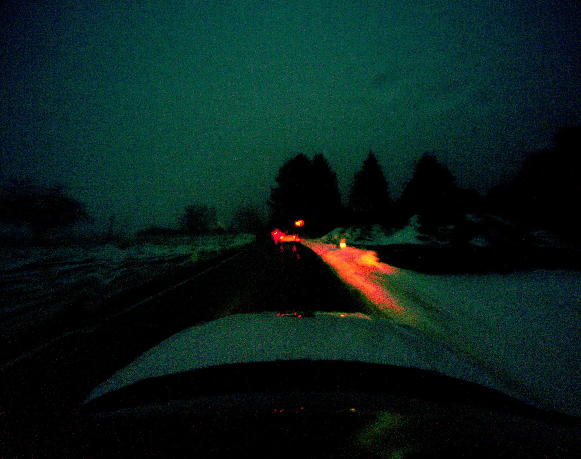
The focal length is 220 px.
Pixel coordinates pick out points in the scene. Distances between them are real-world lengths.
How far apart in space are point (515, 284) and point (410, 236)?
222 inches

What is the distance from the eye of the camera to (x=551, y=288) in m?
6.16

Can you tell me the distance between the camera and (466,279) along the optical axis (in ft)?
23.0

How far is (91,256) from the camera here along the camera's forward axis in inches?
482

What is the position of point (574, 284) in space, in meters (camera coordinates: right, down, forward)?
(8.41, 1.67, 6.53)

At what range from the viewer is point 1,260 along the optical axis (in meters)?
11.2

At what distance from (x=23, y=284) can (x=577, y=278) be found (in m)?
17.5

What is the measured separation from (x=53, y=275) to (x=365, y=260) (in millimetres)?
11536

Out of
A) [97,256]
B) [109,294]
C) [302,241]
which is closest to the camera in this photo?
[109,294]

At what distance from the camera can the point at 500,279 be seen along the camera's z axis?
23.1 feet

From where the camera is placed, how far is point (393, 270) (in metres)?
7.09

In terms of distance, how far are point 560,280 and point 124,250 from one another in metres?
23.5

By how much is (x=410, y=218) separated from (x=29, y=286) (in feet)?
53.8

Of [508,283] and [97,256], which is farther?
[97,256]

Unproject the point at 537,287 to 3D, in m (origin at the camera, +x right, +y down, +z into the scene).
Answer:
(7.12, 1.71, 6.37)

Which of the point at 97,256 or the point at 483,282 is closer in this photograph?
the point at 483,282

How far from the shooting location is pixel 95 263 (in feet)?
34.0

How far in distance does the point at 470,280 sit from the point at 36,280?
45.0ft

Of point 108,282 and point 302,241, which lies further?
point 302,241

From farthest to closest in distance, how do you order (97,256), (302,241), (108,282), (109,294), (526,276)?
(302,241), (97,256), (526,276), (108,282), (109,294)

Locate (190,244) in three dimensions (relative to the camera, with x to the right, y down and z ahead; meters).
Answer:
(-4.62, 0.70, 9.64)

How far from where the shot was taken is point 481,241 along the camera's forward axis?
10.9m

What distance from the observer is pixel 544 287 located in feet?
20.5
